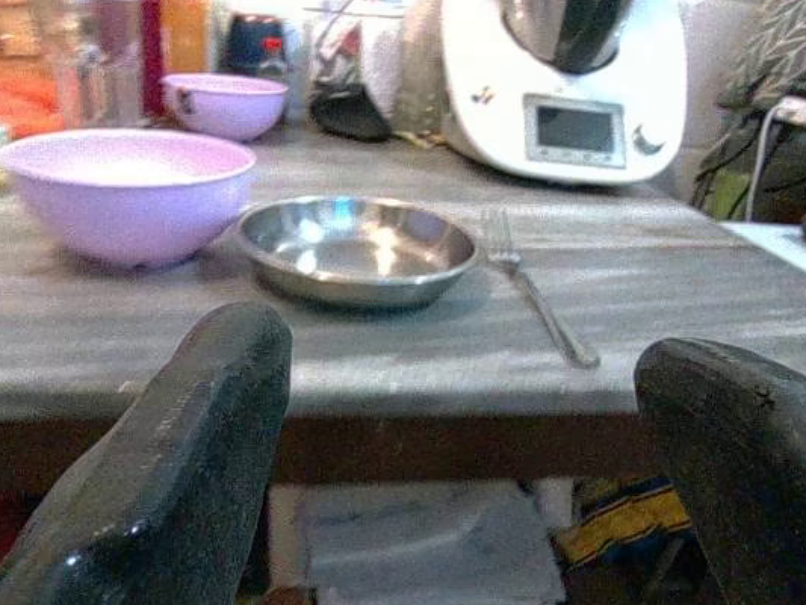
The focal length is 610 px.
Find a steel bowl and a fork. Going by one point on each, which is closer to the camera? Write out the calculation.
Steel bowl: at (341, 251), depth ≈ 41.2 cm
Fork: at (502, 254), depth ≈ 45.8 cm
Comparison: 41.2 < 45.8
Closer to the camera: steel bowl
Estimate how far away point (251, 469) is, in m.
0.082
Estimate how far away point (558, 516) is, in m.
0.901
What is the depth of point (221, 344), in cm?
8.2
